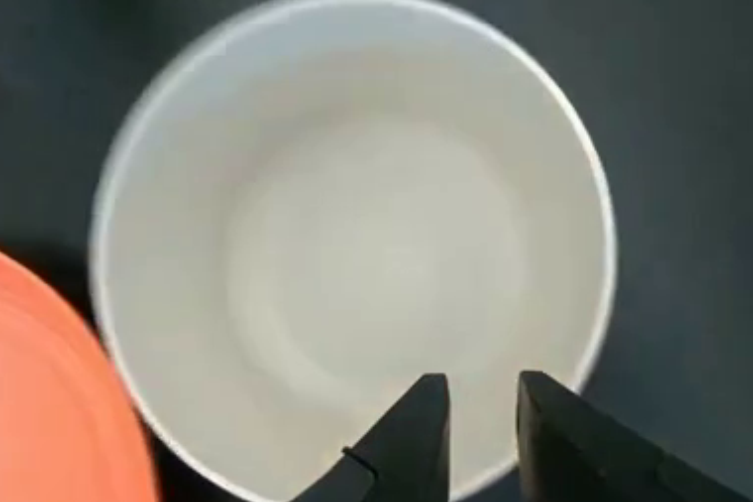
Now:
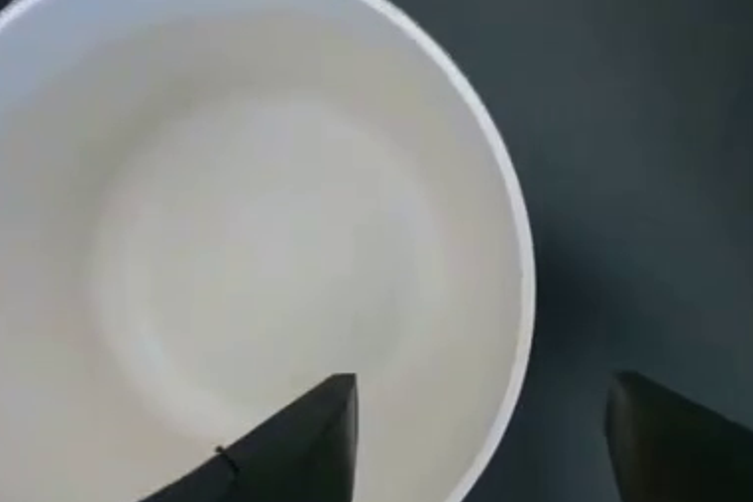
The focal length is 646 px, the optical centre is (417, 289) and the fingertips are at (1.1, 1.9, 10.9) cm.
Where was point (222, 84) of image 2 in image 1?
[361, 112]
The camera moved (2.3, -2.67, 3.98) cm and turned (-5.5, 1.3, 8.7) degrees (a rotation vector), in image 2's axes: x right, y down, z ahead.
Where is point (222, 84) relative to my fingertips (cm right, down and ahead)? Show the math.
In image 1: (361, 112)
Lens distortion: small
Corrected for the turn = (361, 112) rotated by (5.5, -1.3, -8.7) degrees = (312, 55)
Shift in x = 312 - 222 = 90 px
Pixels from centre = 312 - 417 = -105 px
Depth = (focal length * move right - pixels from centre * move ahead) / shift = (646 * 2.3 - (-105) * 3.98) / 90 = (1485.8 - (-417.9)) / 90 = 1903.7 / 90 = 21.2 cm
Right of the camera = (x - centre x) * depth / focal length = (222 - 417) * 21.2 / 646 = -6.4 cm
Down from the camera = (y - centre y) * depth / focal length = (84 - 289) * 21.2 / 646 = -6.7 cm
Offset = (right, down, depth) - fingertips = (-6.4, -6.7, 21.2) - (1.1, 1.9, 10.9) = (-7.5, -8.6, 10.3) cm
Between the fingers? no
